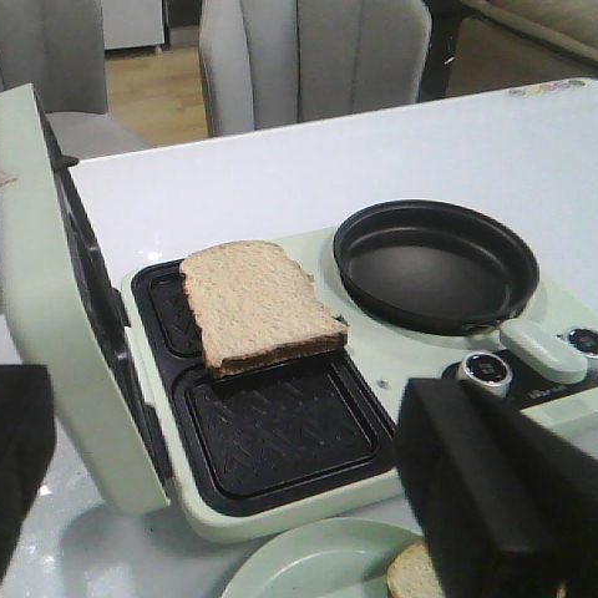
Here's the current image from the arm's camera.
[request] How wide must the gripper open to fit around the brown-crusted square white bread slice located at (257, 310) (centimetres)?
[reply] 9.7 cm
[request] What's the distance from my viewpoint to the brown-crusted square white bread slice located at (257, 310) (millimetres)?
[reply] 468 mm
